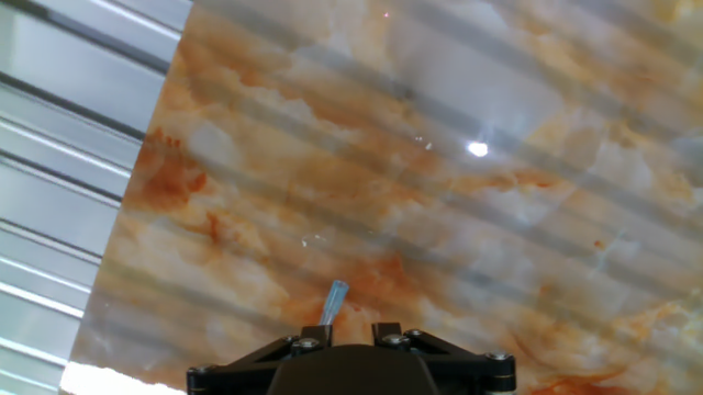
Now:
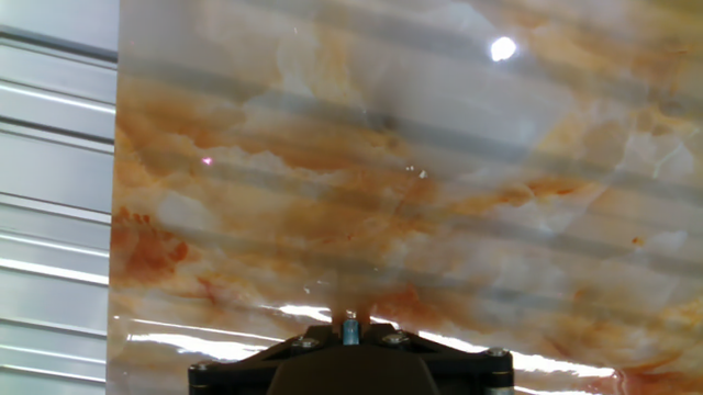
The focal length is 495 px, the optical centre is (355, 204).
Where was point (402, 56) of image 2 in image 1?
[431, 37]
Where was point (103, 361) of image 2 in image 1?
[89, 288]
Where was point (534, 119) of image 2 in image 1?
[527, 113]
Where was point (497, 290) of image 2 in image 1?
[473, 273]
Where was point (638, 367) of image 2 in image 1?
[588, 376]
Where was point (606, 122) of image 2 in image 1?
[584, 128]
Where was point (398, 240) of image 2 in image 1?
[396, 207]
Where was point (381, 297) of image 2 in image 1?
[370, 263]
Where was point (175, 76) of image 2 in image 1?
[240, 16]
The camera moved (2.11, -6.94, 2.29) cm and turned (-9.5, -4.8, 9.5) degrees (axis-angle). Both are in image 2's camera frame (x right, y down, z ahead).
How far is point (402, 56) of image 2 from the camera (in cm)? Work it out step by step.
In image 1: (431, 37)
Lens distortion: small
Without the rotation = (431, 37) rotated by (9.5, 4.8, -9.5) degrees = (443, -79)
Parallax in y = -79 - 56 = -135 px
Pixels from centre = -79 - 204 = -283 px
Depth = (focal length * move down - pixels from centre * move ahead) / parallax = (495 * (-6.94) - (-283) * 2.29) / (-135) = (-3435.3 - (-648.07)) / (-135) = -2787.23 / (-135) = 20.6 cm
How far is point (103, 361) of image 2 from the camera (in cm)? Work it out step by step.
In image 1: (89, 288)
Lens distortion: small
Without the rotation = (89, 288) rotated by (9.5, 4.8, -9.5) degrees = (155, 241)
Parallax in y = 241 - 361 = -120 px
Pixels from centre = 241 - 204 = 37 px
Depth = (focal length * move down - pixels from centre * move ahead) / parallax = (495 * (-6.94) - 37 * 2.29) / (-120) = (-3435.3 - 84.73) / (-120) = -3520.03 / (-120) = 29.3 cm
